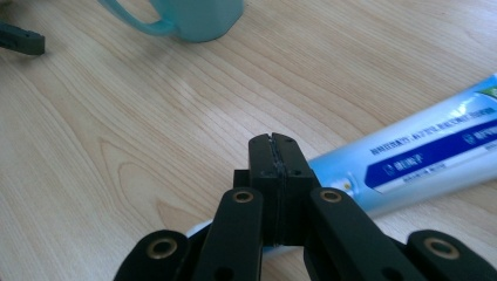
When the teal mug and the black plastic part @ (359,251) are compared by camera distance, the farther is the teal mug.
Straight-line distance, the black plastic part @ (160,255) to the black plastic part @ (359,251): 0.05 m.
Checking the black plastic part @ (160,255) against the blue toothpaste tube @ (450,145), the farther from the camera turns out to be the blue toothpaste tube.
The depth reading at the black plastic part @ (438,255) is 0.06 m.
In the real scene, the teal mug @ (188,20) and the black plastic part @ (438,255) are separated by 0.20 m, point to point.
